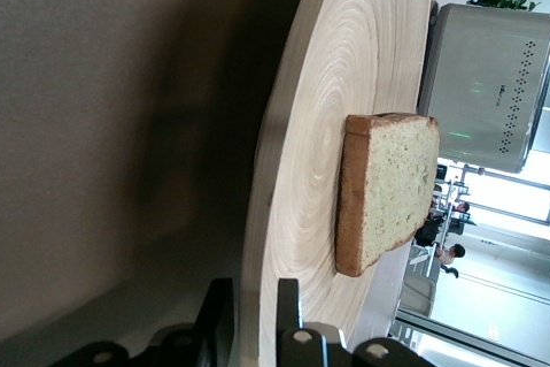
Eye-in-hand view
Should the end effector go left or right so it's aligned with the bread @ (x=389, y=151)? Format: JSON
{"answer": "right"}
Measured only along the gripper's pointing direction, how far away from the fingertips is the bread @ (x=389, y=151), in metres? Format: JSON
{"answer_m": 0.138}
